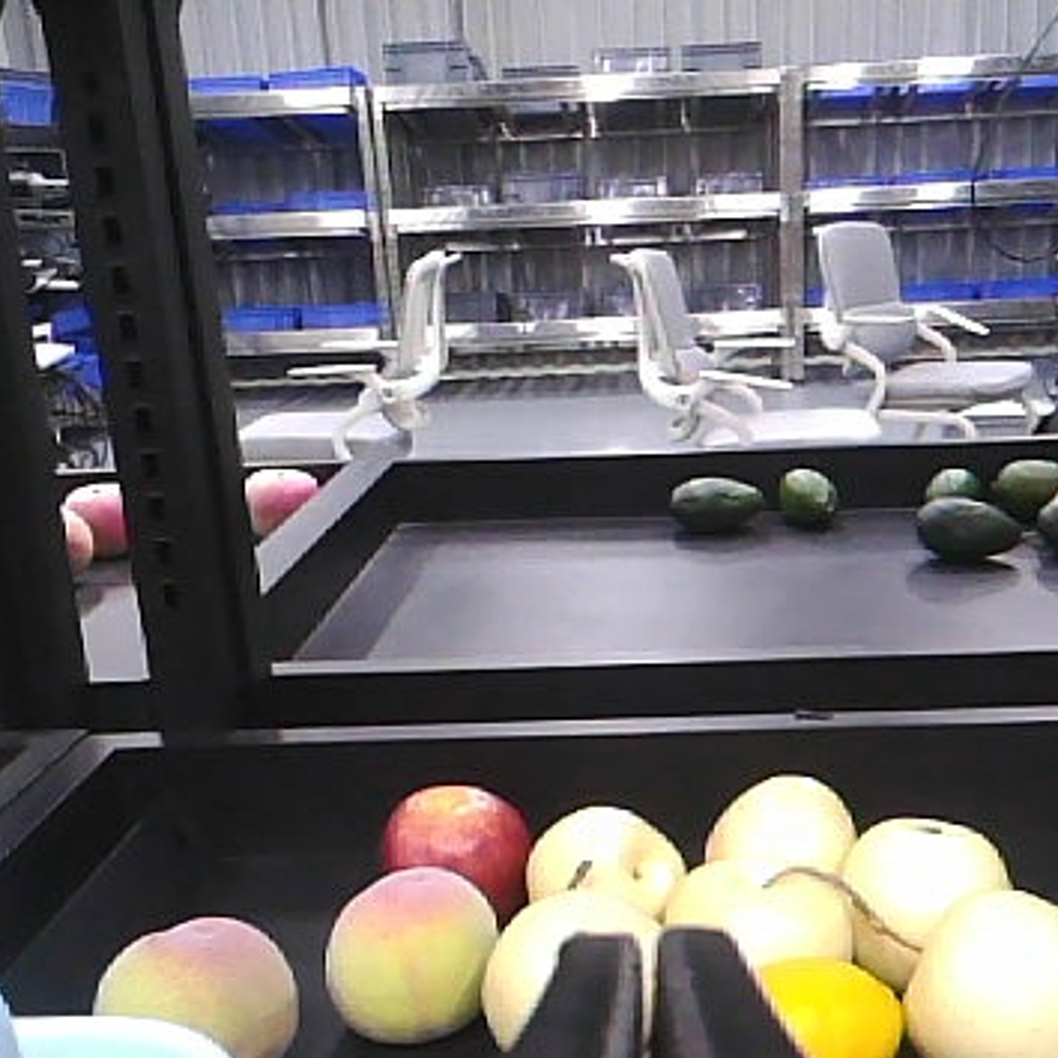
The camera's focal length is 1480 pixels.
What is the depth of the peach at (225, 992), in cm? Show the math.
Real size ≈ 7.7 cm
Edge pixels: (124, 948), (296, 1024)
Size in pixels = √((296 − 124)² + (1024 − 948)²) = 188 px
Distance from the camera = focal length × real size / size in pixels = 1480 × 7.7 / 188 = 60.6 cm
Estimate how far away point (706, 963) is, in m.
0.109
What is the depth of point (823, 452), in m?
1.561
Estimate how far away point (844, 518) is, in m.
1.539
